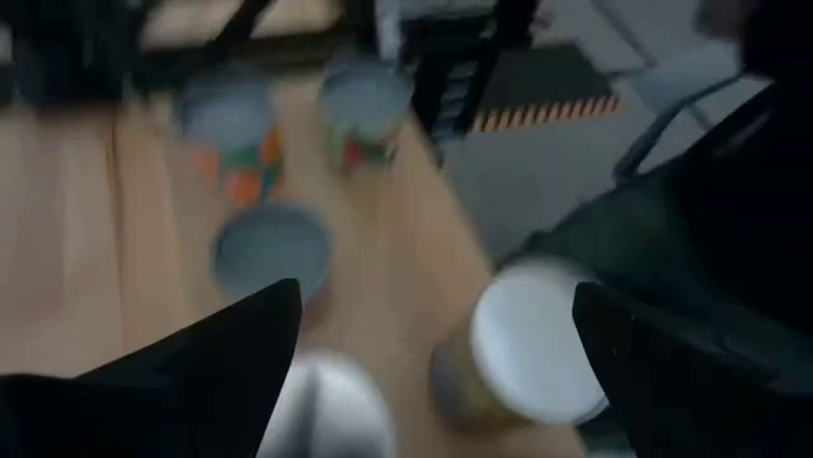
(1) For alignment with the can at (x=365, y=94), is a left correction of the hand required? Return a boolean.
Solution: True
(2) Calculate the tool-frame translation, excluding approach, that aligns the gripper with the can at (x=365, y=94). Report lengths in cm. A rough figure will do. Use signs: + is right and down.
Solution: [-4, -5]
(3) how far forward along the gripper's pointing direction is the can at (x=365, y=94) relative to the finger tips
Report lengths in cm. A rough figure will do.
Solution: 20
